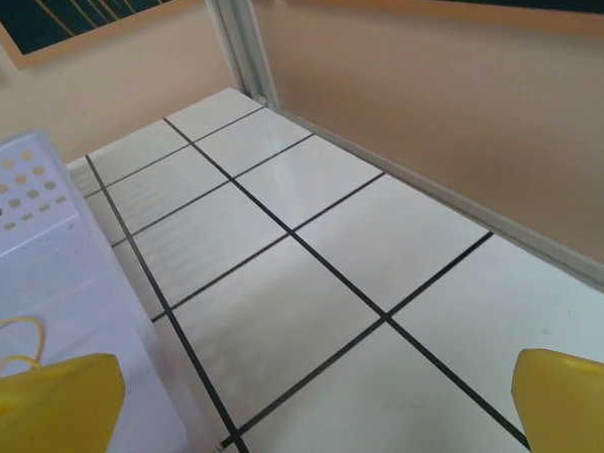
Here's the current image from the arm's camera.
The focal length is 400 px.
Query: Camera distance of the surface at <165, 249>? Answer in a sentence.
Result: In this image, the depth of the surface at <165, 249> is roughly 310 mm.
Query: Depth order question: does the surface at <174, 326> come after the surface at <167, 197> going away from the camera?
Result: No.
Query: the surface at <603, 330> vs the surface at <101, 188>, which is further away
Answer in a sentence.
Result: In terms of distance to the camera, between the surface at <603, 330> and the surface at <101, 188> the larger belongs to the surface at <101, 188>.
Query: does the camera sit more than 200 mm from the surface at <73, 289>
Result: Yes.
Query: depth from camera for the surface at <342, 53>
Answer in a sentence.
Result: The camera sees the surface at <342, 53> at a depth of 384 mm.
